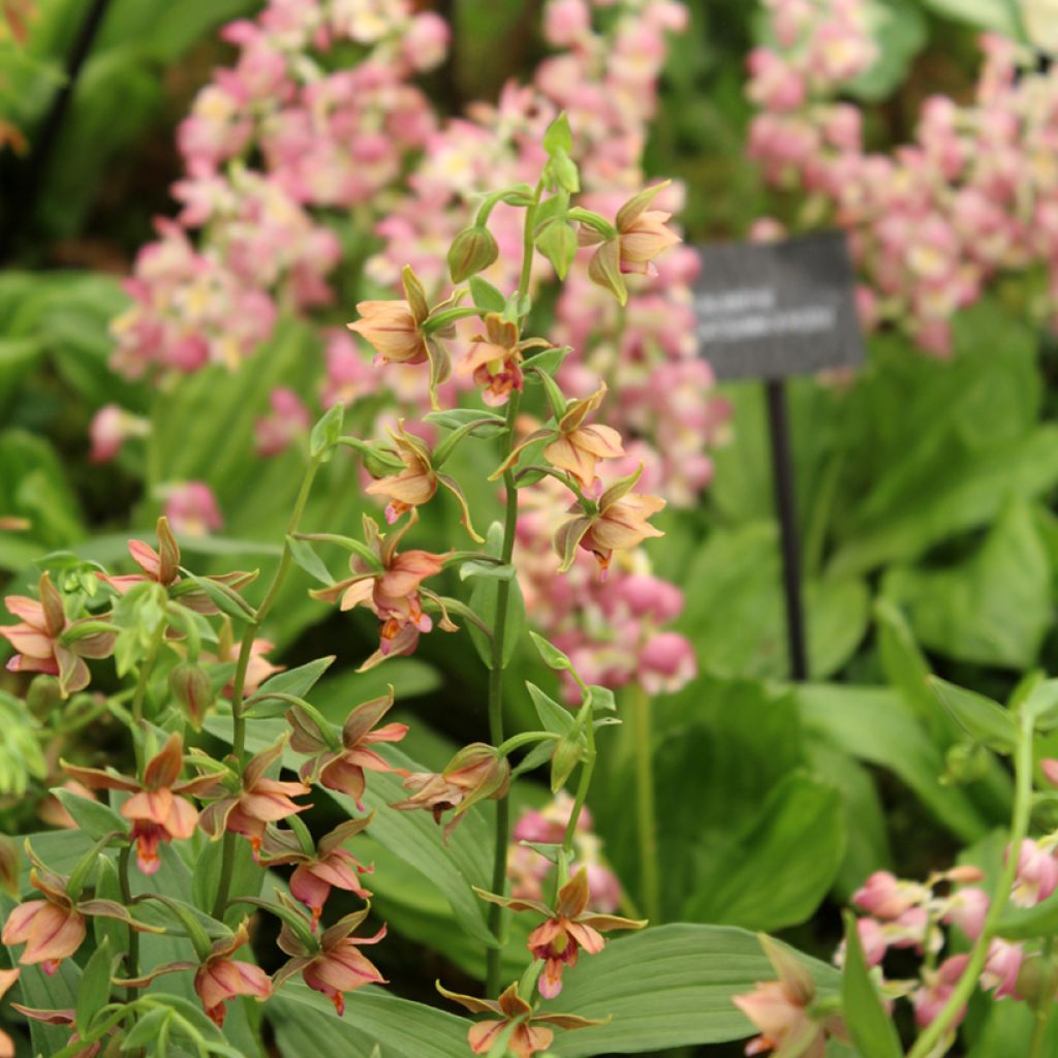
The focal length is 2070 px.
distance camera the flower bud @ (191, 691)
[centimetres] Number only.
46
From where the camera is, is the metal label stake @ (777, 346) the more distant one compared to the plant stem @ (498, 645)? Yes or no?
Yes.
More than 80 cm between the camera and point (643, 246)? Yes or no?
No.
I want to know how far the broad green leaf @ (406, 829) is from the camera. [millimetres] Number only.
550
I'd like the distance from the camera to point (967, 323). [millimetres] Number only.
1170
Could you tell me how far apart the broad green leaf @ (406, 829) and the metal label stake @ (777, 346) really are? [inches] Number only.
17
